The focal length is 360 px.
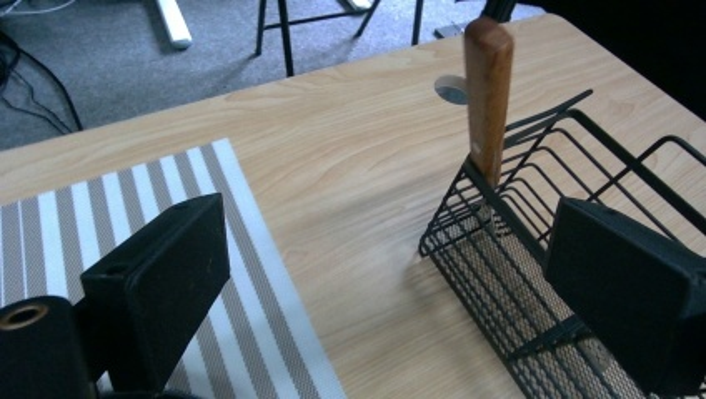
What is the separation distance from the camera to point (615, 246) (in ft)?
0.24

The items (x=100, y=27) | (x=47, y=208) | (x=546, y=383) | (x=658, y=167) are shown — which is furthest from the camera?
(x=100, y=27)

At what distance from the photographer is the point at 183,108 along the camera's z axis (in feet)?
1.13

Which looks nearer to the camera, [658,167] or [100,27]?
[658,167]

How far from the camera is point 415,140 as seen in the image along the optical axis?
13.85 inches

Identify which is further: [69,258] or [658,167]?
[658,167]

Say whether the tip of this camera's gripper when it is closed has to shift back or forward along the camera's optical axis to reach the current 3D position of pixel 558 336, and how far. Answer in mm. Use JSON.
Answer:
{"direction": "forward", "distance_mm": 79}

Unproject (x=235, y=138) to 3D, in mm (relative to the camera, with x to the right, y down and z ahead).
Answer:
(-106, -55, 330)

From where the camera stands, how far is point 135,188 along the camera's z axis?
29.1 cm

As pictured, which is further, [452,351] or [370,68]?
[370,68]

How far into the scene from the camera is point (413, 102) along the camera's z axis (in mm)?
383

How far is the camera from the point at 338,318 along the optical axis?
25.2 cm

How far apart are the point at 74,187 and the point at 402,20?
1.48m

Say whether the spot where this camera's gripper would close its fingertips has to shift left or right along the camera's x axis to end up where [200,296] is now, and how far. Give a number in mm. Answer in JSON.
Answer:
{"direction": "left", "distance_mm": 45}

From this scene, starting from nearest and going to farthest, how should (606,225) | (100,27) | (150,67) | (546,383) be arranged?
(606,225), (546,383), (150,67), (100,27)

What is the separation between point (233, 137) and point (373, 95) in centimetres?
15.1

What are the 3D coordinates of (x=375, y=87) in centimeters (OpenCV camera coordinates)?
(2.6, -12.1, 38.8)

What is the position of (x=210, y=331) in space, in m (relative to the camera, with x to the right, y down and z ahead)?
(-0.093, 0.088, 0.237)

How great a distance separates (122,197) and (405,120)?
0.26m

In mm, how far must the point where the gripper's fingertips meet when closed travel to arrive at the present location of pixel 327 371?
162

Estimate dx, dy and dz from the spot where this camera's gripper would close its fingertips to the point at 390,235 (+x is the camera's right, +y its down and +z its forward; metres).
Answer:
(0.021, 0.023, 0.180)

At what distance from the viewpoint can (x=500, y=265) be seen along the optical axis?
28.4 cm

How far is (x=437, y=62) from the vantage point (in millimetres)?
423

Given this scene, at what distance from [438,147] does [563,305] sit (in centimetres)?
17.1

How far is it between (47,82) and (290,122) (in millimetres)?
1253

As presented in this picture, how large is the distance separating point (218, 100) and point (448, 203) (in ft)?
0.79

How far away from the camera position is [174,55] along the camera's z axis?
125.9cm
